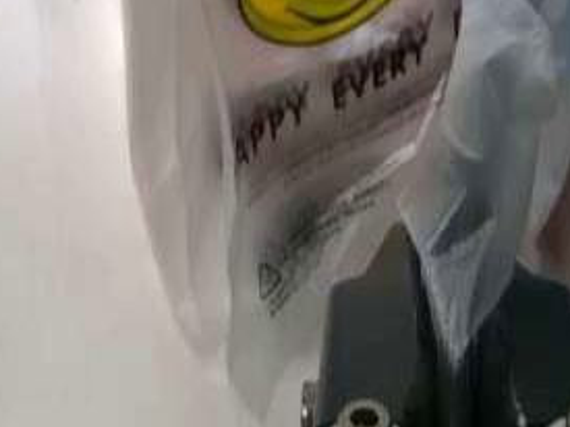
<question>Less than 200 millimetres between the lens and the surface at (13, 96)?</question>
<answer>No.</answer>
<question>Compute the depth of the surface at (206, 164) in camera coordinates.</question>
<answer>388 millimetres.</answer>
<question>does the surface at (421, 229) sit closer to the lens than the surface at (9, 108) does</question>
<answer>Yes.</answer>
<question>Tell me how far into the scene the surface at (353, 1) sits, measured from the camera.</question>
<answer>398 millimetres.</answer>
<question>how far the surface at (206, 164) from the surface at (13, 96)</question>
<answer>107 millimetres.</answer>
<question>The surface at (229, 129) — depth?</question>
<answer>409 millimetres.</answer>
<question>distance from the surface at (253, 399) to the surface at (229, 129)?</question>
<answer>126 millimetres.</answer>
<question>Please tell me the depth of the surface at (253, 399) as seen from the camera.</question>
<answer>423 millimetres.</answer>
